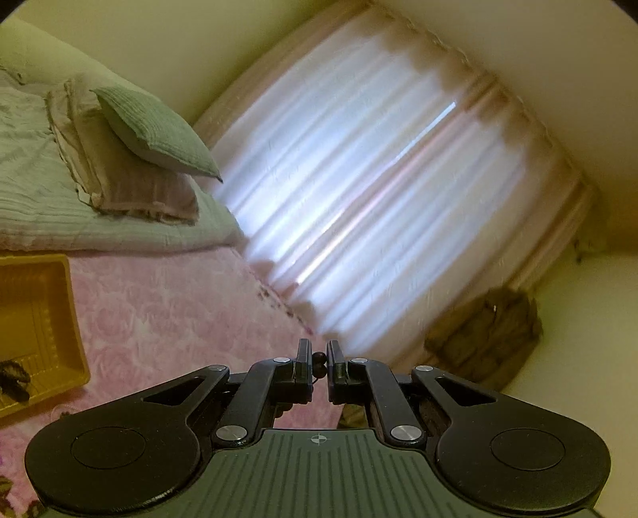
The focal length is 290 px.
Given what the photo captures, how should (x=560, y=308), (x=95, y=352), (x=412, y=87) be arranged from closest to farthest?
(x=95, y=352), (x=560, y=308), (x=412, y=87)

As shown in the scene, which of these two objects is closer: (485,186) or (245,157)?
(485,186)

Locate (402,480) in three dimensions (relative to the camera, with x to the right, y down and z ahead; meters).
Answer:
(0.015, 0.036, 0.042)

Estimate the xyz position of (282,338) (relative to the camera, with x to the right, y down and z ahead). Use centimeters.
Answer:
(-13.3, 24.0, 112.5)

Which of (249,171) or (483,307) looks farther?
(249,171)

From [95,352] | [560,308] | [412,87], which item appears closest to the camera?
[95,352]

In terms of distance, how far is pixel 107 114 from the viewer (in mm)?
624

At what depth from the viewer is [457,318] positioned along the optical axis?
5.472 ft

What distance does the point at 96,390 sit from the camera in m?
0.378

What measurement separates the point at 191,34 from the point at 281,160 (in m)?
1.182

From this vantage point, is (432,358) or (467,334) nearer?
(467,334)

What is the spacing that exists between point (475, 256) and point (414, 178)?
0.642 m

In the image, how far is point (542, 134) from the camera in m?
1.549

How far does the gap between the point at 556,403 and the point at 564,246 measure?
111.8 centimetres

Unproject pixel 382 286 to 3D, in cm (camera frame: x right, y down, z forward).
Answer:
(41.2, 7.0, 186.2)

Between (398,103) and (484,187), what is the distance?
0.825 meters

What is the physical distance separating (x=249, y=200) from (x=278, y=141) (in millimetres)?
479

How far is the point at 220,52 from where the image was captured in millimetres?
1704

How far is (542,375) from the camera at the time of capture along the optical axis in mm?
1268

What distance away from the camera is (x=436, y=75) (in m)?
1.698

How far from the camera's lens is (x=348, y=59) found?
182.0 cm

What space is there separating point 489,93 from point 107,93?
228.7 centimetres

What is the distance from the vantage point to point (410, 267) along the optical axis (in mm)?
1821
